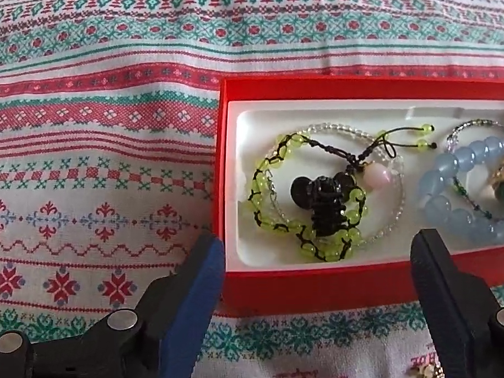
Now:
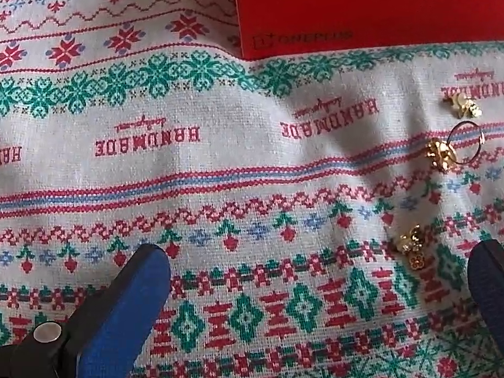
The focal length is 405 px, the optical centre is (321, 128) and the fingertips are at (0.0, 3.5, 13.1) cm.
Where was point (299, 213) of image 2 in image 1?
out of view
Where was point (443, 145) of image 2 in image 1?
out of view
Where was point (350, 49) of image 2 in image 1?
[331, 312]
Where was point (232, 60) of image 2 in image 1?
[219, 323]
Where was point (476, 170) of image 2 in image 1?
out of view
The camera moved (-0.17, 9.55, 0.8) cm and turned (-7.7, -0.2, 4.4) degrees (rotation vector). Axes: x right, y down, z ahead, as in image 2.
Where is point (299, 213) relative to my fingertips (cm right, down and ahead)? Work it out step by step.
In image 1: out of view, so can't triangulate
Depth: about 13.2 cm
Right of the camera = (x - centre x) * depth / focal length = (299 - 321) * 13.2 / 405 = -0.7 cm
Down from the camera = (y - centre y) * depth / focal length = (213 - 128) * 13.2 / 405 = 2.8 cm
From the fingertips = (right, down, depth) - fingertips = (-0.7, 2.8, 13.2) - (0.0, 3.5, 13.1) = (-0.7, -0.7, 0.1) cm
Between the fingers? yes
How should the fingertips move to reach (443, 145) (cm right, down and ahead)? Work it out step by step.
In image 1: out of view, so can't triangulate
Depth: about 15.0 cm
Right of the camera: about 4.7 cm
Down from the camera: about 0.7 cm
From the fingertips = (right, down, depth) - fingertips = (4.7, 0.7, 15.0) - (0.0, 3.5, 13.1) = (4.7, -2.8, 1.9) cm
Between the fingers? no
